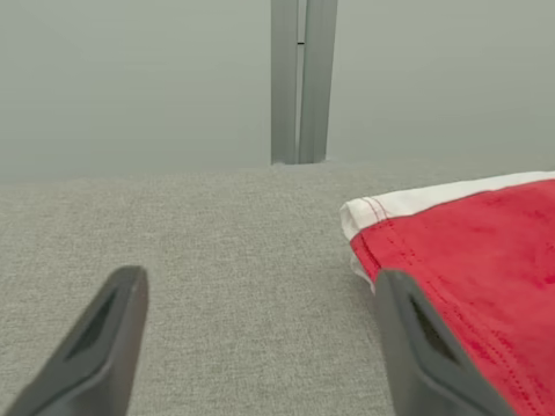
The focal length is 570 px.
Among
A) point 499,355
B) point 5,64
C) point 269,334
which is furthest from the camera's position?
point 5,64

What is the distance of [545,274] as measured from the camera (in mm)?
258

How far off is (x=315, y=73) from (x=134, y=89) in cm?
22.8

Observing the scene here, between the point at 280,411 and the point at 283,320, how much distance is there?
56 millimetres

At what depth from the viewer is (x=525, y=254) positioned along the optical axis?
26.1 cm

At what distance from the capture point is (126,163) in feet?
2.468

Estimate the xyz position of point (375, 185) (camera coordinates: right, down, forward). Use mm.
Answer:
(72, -16, 423)

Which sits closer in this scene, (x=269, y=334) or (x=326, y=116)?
(x=269, y=334)

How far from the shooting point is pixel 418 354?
89 millimetres

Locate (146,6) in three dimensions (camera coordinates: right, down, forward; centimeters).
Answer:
(-15.3, -23.5, 66.6)

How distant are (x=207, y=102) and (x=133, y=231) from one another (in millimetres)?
407

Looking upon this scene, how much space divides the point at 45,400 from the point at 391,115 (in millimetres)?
746

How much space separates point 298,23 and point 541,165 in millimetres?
352

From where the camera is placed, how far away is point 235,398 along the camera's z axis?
23.1 centimetres

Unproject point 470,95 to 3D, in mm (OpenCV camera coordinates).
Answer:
(256, -149, 782)

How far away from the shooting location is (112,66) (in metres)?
0.690

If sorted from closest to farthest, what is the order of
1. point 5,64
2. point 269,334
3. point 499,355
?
point 499,355 < point 269,334 < point 5,64

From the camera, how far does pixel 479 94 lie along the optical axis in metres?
0.784

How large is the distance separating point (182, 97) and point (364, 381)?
55.1 cm

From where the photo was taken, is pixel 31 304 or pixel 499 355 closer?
pixel 499 355

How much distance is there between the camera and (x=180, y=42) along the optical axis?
27.19 inches

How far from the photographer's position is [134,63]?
69.3cm

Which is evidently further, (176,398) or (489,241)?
(489,241)
